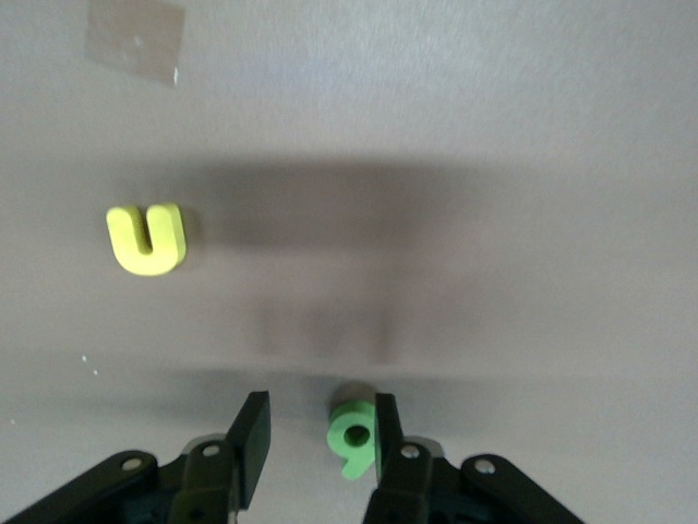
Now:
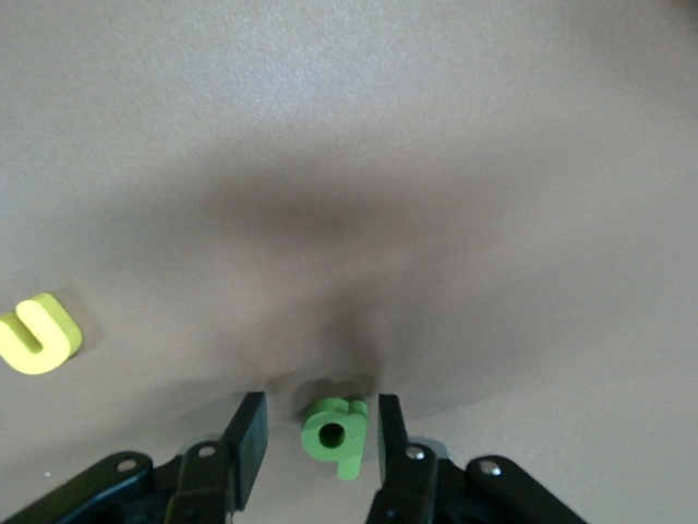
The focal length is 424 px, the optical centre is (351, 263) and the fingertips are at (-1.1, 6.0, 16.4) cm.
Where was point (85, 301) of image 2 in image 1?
[202, 227]
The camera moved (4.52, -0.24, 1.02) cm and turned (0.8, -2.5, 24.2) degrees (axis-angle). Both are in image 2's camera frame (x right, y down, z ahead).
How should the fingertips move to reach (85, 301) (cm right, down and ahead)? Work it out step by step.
Same point in image 1: (202, 227)
Lens distortion: small
With the camera's turn undone = (202, 227) rotated by (-0.8, 2.5, -24.2) degrees = (222, 293)
Shift in x = 222 - 85 = 137 px
Pixels from centre = 222 - 351 = -129 px
Depth = (focal length * move right - pixels from centre * move ahead) / shift = (424 * 4.52 - (-129) * 1.02) / 137 = (1916.48 - (-131.58)) / 137 = 2048.06 / 137 = 14.9 cm
Right of the camera = (x - centre x) * depth / focal length = (85 - 351) * 14.9 / 424 = -9.3 cm
Down from the camera = (y - centre y) * depth / focal length = (301 - 263) * 14.9 / 424 = 1.3 cm
Offset = (right, down, depth) - fingertips = (-9.3, 1.3, 14.9) - (-1.1, 6.0, 16.4) = (-8.2, -4.7, -1.5) cm
Between the fingers? no
